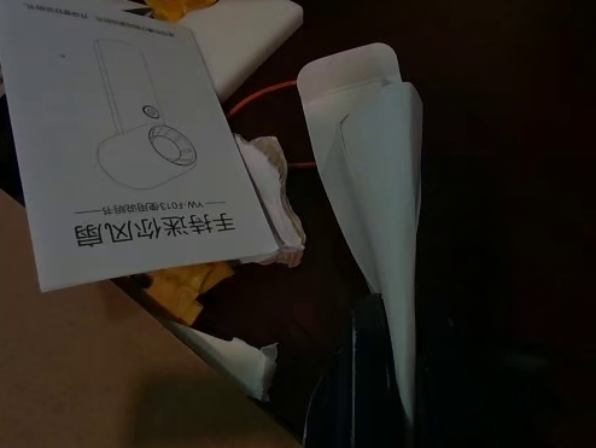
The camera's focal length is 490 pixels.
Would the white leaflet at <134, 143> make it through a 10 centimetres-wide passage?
Yes.

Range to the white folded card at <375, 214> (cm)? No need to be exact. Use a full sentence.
The estimated depth of the white folded card at <375, 214> from the camera is 10 centimetres.

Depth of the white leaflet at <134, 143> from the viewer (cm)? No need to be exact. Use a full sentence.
Relative to the camera, the white leaflet at <134, 143> sits at a depth of 12 centimetres.

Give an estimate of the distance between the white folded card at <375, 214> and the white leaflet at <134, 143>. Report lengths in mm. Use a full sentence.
distance from the white folded card at <375, 214> to the white leaflet at <134, 143> is roughly 68 millimetres

